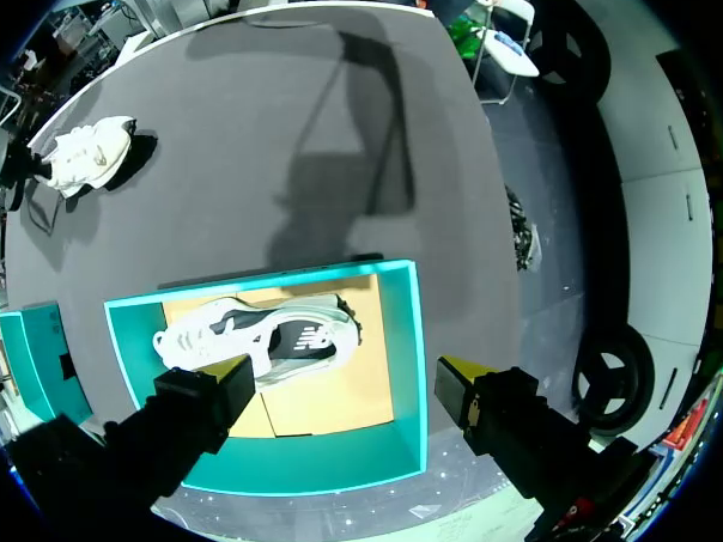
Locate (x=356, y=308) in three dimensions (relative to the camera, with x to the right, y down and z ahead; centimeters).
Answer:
(-0.8, 5.5, 37.5)

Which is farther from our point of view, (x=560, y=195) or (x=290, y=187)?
(x=560, y=195)

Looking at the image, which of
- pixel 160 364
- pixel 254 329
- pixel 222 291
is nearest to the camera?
pixel 222 291

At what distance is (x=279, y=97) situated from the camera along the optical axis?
342 millimetres

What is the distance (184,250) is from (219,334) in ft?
0.543

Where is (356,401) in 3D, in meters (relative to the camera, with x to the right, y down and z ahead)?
(-0.008, 0.216, 0.380)

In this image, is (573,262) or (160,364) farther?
(573,262)

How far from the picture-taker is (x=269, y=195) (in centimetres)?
35.0

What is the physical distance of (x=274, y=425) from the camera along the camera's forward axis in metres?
0.356

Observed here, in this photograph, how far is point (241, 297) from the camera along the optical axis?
343 millimetres

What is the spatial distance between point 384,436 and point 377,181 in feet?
1.359

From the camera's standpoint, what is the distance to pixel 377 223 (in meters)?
0.380

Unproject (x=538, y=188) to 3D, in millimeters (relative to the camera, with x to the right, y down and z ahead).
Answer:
(1172, -542, 1316)

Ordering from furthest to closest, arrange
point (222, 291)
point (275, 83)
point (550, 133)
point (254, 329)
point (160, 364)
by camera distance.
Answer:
point (550, 133) > point (275, 83) > point (160, 364) > point (254, 329) > point (222, 291)

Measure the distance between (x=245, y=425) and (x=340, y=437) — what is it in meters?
0.165

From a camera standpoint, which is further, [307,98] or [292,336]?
[307,98]

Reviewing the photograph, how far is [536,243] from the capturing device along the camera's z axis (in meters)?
1.330

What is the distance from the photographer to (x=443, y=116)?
394 mm

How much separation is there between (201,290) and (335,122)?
322 millimetres

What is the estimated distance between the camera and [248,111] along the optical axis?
334 millimetres

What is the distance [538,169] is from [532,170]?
79 mm

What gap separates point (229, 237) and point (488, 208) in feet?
1.457

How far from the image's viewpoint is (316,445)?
34.0 centimetres
